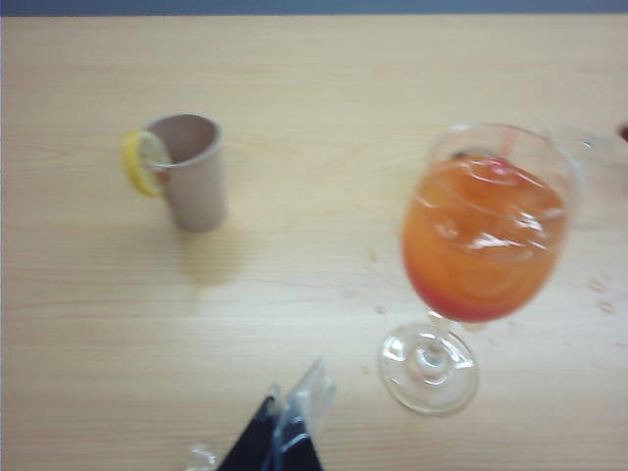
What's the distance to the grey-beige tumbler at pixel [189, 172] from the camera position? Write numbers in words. thirty-seven centimetres
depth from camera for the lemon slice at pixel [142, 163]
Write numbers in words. thirty-five centimetres
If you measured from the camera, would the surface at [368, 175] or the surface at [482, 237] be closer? the surface at [482, 237]
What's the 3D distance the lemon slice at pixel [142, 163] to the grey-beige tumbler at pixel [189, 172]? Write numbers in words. four centimetres
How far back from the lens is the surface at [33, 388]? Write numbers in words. thirty-four centimetres
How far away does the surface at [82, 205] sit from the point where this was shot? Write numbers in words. forty-seven centimetres
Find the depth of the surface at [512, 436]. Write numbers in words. thirty-one centimetres
